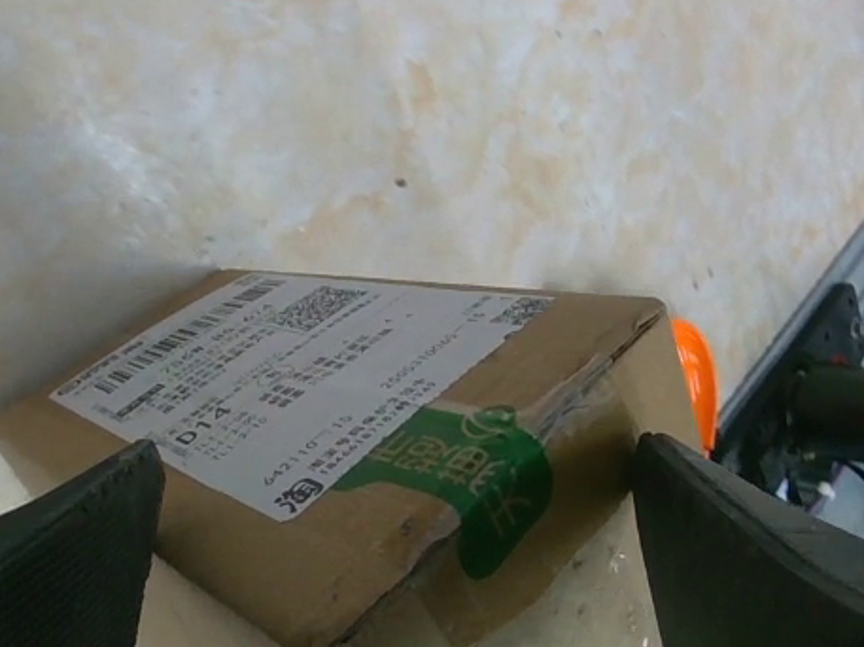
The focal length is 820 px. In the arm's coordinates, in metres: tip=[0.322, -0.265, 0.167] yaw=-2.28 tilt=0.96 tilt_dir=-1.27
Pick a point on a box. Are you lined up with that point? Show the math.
Box: pixel (390, 424)
Going straight down, the gripper lands at: (401, 456)
Error right in the image ≈ -0.002 m
Error up in the image ≈ 0.006 m
Image right, in the arm's axes = (cos(yaw), sin(yaw)) = (cos(-2.28), sin(-2.28)) = (-0.651, -0.759)
Image up, in the arm's axes = (-sin(yaw), cos(yaw)) = (0.759, -0.651)
Move = error right × image right + error up × image up = -0.002 × (-0.651, -0.759) + 0.006 × (0.759, -0.651) = (0.006, -0.002) m
Target = tip + move = (0.322, -0.265) + (0.006, -0.002) = (0.328, -0.267) m
Distance to move = √(0.006² + (-0.002)²) = 0.006 m
Lined up (within 0.02 m)? 0.006 < 0.02, so yes
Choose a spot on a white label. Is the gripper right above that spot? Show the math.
White label: pixel (278, 377)
Going straight down, the gripper lands at: (401, 456)
Error right in the image ≈ -0.002 m
Error up in the image ≈ 0.010 m
Image right, in the arm's axes = (cos(yaw), sin(yaw)) = (cos(-2.28), sin(-2.28)) = (-0.651, -0.759)
Image up, in the arm's axes = (-sin(yaw), cos(yaw)) = (0.759, -0.651)
Move = error right × image right + error up × image up = -0.002 × (-0.651, -0.759) + 0.010 × (0.759, -0.651) = (0.009, -0.005) m
Target = tip + move = (0.322, -0.265) + (0.009, -0.005) = (0.331, -0.270) m
Distance to move = √(0.009² + (-0.005)²) = 0.010 m
Lined up (within 0.02 m)? 0.010 < 0.02, so yes
